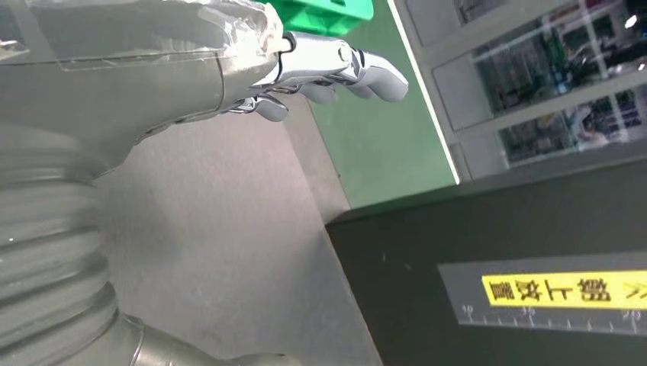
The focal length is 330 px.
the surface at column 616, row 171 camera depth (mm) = 156
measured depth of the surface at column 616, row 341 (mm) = 176
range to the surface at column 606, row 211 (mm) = 162
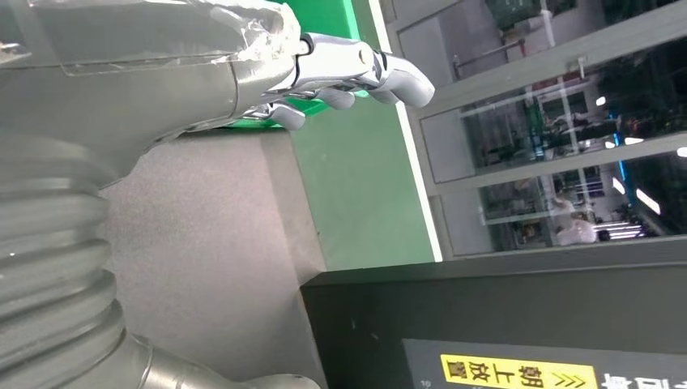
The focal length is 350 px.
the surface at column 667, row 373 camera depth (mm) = 177
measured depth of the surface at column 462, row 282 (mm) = 227
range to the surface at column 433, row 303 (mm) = 241
